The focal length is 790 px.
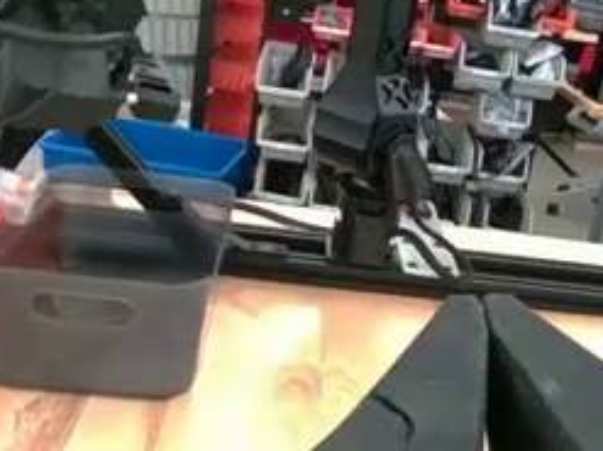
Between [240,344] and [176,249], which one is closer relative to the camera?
[240,344]

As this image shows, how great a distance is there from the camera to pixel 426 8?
2167 mm

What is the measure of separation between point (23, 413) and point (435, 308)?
0.327 metres

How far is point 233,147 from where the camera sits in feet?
7.628

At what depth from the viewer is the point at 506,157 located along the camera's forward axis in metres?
2.265

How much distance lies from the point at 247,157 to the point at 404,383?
90.07 inches

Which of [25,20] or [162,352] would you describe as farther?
[162,352]

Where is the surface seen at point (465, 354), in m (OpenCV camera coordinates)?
(0.017, 0.014, 0.083)

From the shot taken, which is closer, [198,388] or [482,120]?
[198,388]

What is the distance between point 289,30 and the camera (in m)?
2.428

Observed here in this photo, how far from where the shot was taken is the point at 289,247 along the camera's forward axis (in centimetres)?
69.3

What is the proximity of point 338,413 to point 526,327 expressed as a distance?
16.85 inches

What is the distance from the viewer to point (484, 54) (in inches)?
85.18

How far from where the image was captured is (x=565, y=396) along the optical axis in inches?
2.80

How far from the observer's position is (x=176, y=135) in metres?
2.349

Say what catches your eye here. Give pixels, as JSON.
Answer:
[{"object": "grey see-through bin", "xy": [106, 271]}]

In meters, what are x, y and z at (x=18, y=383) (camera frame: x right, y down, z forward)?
(-0.164, 0.093, 0.493)

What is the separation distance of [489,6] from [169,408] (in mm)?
1847
